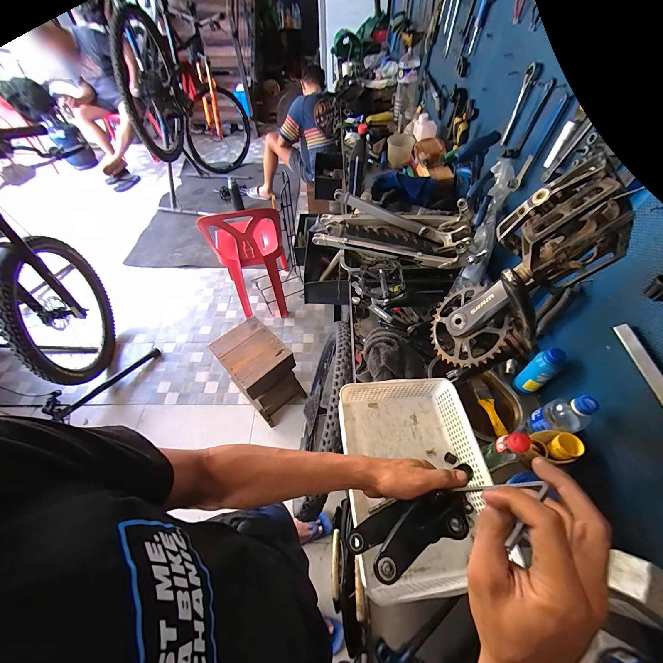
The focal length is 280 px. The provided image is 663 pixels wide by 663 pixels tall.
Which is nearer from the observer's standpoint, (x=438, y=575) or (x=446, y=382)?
(x=438, y=575)

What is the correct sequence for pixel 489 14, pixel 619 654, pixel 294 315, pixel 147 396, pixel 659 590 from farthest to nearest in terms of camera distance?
pixel 294 315, pixel 147 396, pixel 489 14, pixel 619 654, pixel 659 590

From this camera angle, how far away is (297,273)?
196.9 cm

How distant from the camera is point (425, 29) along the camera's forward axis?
1256mm

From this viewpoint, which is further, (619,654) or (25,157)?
(25,157)

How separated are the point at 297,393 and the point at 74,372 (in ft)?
3.627

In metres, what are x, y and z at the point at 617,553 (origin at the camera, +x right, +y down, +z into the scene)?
(0.402, 0.312, 0.399)

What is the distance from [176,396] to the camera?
1.559 meters

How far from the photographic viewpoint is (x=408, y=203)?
1020 millimetres

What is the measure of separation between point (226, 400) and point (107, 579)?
4.838 ft

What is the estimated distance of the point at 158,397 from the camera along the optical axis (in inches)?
60.74

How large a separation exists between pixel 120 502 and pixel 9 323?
1403 millimetres

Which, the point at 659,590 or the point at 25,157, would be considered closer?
the point at 659,590

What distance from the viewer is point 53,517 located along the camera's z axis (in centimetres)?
17.5

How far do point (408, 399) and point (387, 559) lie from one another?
0.362 meters

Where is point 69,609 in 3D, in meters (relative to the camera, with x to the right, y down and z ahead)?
(-0.141, 0.150, 0.153)

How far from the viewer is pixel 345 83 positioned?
1812 millimetres

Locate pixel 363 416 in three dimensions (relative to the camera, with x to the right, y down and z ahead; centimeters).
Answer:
(6.9, 18.6, 61.9)

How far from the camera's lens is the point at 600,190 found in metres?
0.251

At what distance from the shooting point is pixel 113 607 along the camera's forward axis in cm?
16.6

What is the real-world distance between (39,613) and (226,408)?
1.480 m

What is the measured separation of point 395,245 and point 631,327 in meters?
0.490

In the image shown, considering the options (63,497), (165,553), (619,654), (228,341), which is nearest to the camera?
(63,497)
